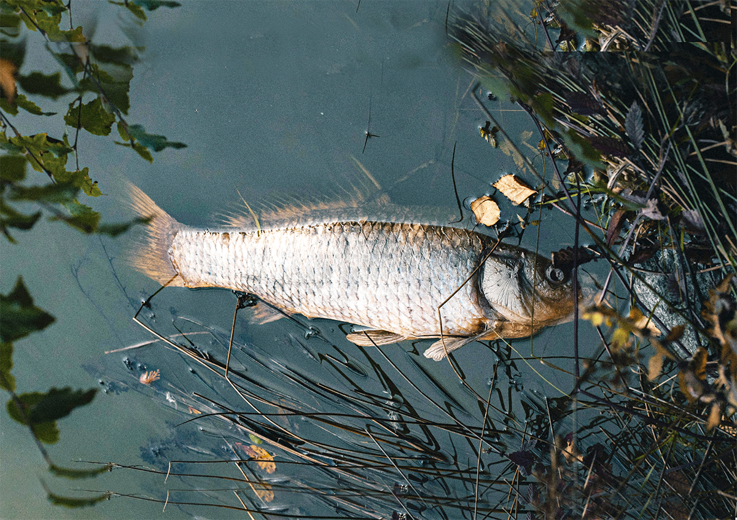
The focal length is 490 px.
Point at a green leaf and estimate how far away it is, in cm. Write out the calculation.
Location: (59, 404)
Opposite edges: (26, 416), (96, 389)
Size in the image = sqrt((96 - 26)**2 + (416 - 389)**2) = 75 px
Actual size ~ 5.5 cm
Depth = focal length * actual size / size in the image = 490 * 5.5 / 75 = 35.9 cm
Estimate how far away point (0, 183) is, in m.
0.36
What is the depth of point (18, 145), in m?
0.49
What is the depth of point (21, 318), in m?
0.34
